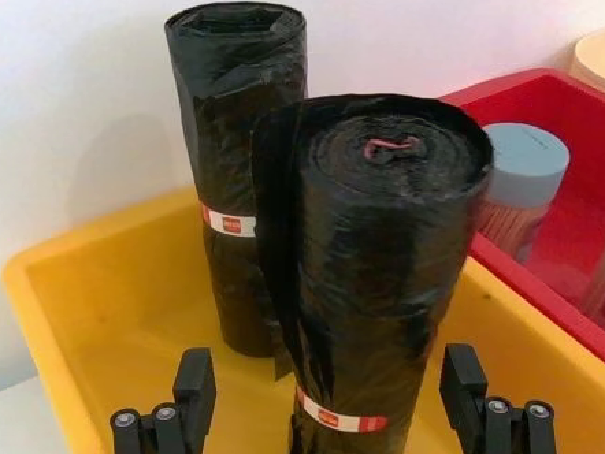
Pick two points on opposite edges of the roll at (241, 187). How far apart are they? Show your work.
True span ~ 15.6 cm
Edge pixels: (234, 2), (248, 355)
Span in pixels = sqrt((248 - 234)**2 + (355 - 2)**2) = 353 px
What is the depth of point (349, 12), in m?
0.26
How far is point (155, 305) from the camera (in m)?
0.28
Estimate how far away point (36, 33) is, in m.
0.19
